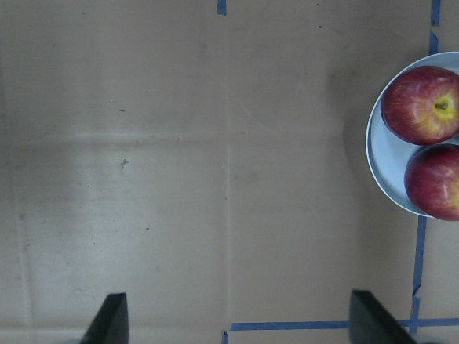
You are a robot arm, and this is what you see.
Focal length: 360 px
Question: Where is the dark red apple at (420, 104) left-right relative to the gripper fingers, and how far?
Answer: 184mm right.

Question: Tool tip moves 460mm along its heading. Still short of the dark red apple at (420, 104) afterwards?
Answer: No.

